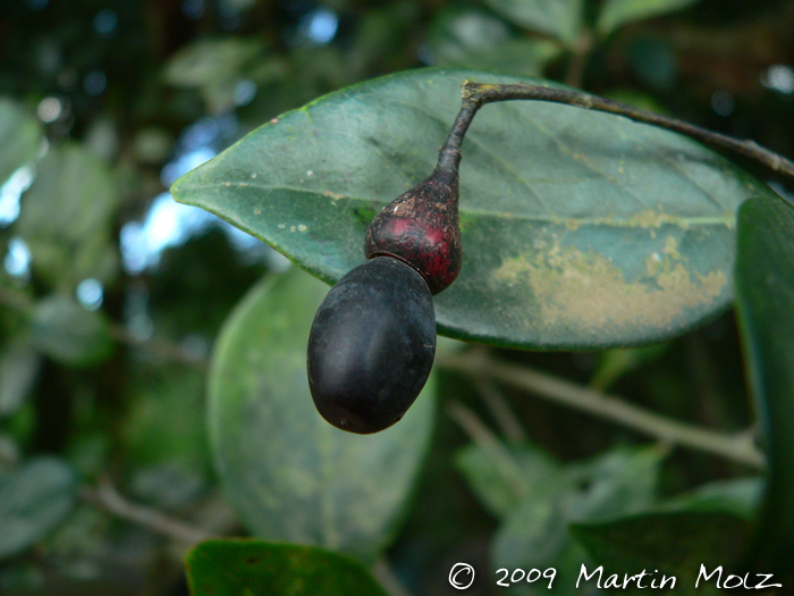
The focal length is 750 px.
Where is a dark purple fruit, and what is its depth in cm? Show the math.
Location: (371, 345)
Endpoints: (348, 429), (396, 259)
Span in the image = sqrt((396 - 348)^2 + (429 - 259)^2) = 177 px
True span ≈ 1.8 cm
Depth = focal length * true span / span in the image = 750 * 1.8 / 177 = 7.6 cm
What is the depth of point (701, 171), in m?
0.11
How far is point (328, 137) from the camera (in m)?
0.09
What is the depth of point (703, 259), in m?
0.11
